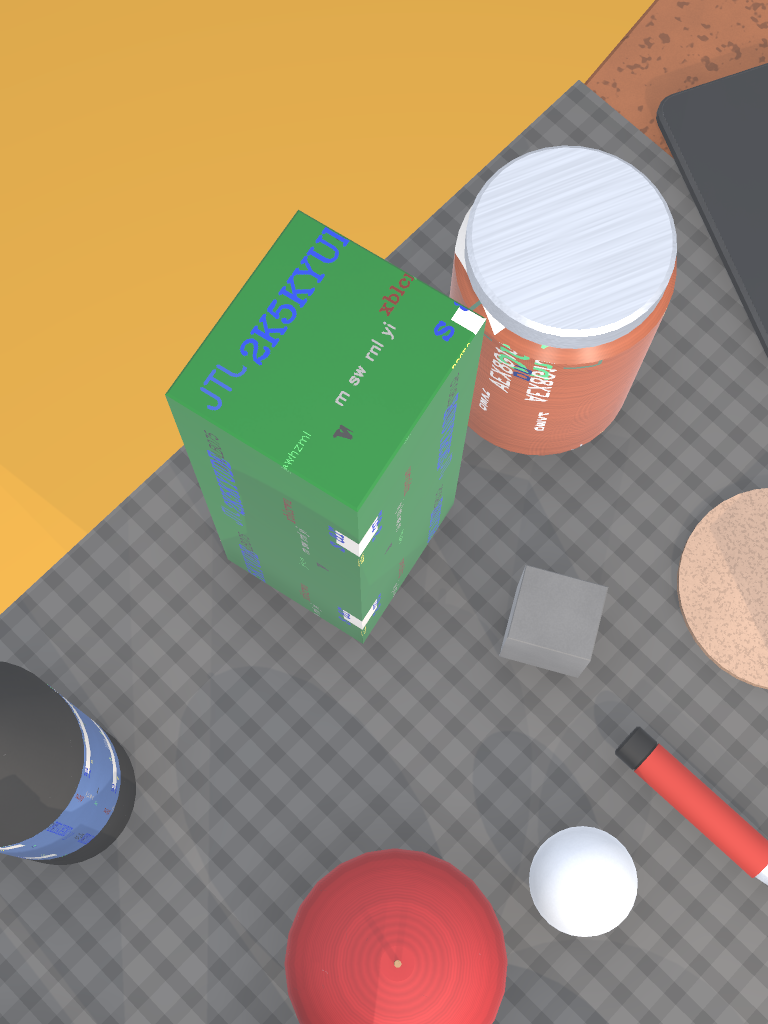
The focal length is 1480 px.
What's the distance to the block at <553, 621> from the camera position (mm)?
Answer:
601 mm
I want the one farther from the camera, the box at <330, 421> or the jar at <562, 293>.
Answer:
the jar
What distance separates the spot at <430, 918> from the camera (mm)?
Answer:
535 mm
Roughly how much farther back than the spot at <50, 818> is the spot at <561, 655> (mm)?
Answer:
105 mm
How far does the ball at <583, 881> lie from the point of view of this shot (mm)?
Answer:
570 mm
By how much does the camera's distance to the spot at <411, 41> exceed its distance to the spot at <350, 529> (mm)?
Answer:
1135 mm
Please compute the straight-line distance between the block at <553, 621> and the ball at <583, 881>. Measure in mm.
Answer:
103 mm
